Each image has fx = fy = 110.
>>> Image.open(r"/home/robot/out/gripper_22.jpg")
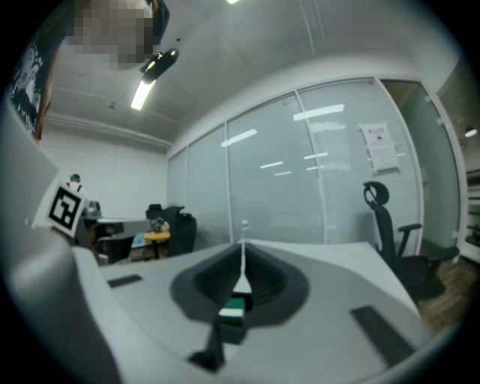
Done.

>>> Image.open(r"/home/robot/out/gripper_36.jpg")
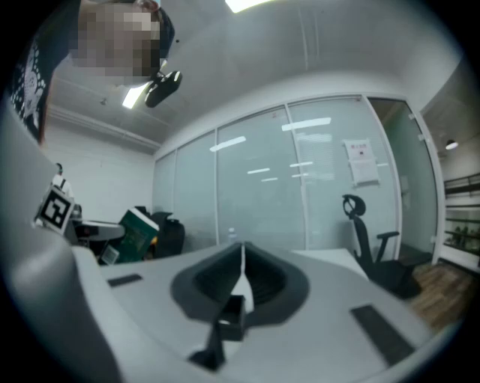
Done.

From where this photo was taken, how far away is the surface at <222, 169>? Approximately 5.0 ft
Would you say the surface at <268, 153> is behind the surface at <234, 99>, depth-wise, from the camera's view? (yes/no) No
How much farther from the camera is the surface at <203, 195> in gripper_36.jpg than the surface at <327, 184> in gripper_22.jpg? 2.4 ft
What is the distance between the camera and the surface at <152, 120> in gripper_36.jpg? Approximately 7.4 ft
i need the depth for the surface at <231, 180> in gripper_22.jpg Approximately 4.9 ft
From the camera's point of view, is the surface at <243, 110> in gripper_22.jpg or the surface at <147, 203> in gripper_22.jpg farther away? The surface at <147, 203> in gripper_22.jpg
